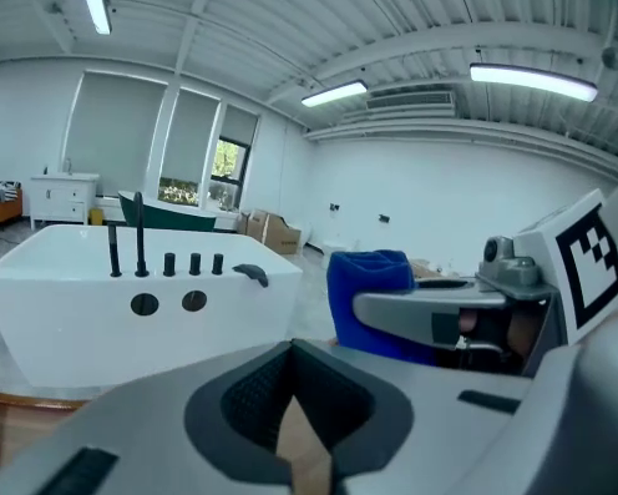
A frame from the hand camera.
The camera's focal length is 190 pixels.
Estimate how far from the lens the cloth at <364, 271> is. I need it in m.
0.14
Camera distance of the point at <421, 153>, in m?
2.69
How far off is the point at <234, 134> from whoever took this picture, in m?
3.24
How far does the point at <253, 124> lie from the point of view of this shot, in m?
3.39
